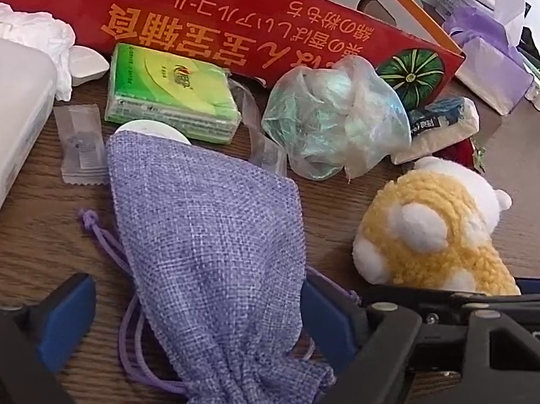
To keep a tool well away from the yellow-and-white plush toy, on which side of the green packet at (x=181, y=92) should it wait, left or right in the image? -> left
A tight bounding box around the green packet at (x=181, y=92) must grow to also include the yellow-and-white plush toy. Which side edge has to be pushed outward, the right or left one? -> right
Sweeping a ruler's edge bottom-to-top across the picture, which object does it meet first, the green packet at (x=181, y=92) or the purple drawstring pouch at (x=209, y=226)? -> the purple drawstring pouch
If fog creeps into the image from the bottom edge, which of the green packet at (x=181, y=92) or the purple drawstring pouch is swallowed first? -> the purple drawstring pouch
